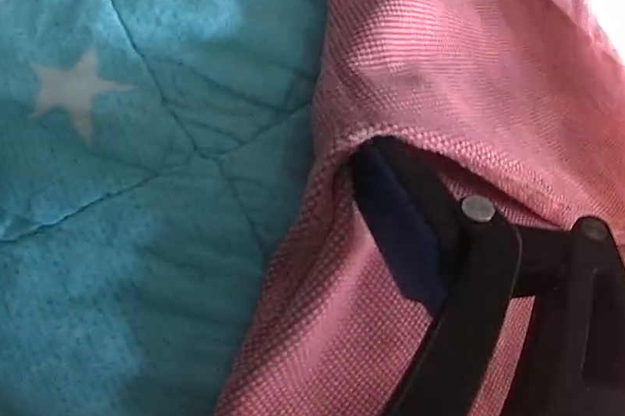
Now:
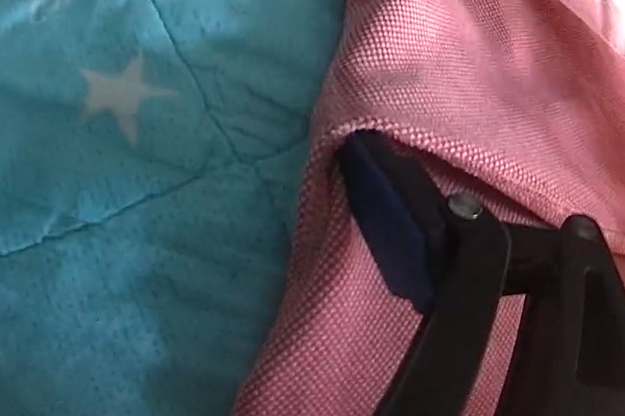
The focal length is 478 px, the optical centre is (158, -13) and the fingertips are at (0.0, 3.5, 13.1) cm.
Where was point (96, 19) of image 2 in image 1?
[47, 10]
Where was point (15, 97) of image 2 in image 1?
out of view
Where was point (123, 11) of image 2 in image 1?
[75, 1]
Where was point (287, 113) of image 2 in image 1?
[252, 105]
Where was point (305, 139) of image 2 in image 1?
[271, 132]
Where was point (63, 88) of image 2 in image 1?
[14, 84]
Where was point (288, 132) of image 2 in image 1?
[254, 124]
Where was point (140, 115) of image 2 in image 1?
[94, 110]
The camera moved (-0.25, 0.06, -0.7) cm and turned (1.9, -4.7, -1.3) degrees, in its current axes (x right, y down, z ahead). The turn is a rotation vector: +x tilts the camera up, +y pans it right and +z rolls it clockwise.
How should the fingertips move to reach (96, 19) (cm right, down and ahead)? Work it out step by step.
Match in image 1: (47, 10)
Lens distortion: small
With the camera's turn undone = (47, 10) rotated by (-1.9, 4.7, 1.3) degrees = (87, 23)
Disparity in x = 87 − 96 = -9 px, too small to triangulate
Depth ≈ 15.6 cm
Right of the camera = (x − centre x) × depth / focal length = (96 − 158) × 15.6 / 478 = -2.0 cm
Down from the camera = (y − centre y) × depth / focal length = (19 − (-13)) × 15.6 / 478 = 1.0 cm
Offset = (right, down, depth) − fingertips = (-2.0, 1.0, 15.6) − (0.0, 3.5, 13.1) = (-2.0, -2.5, 2.5) cm
If I closed now, would that point be between the fingertips? no
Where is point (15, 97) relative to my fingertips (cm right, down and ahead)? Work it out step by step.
Match in image 1: out of view, so can't triangulate
Depth ≈ 13.8 cm
Right of the camera ≈ -4.4 cm
Down from the camera ≈ 3.3 cm
Offset = (right, down, depth) − fingertips = (-4.4, 3.3, 13.8) − (0.0, 3.5, 13.1) = (-4.4, -0.2, 0.7) cm
If I closed now, would that point be between the fingertips? maybe
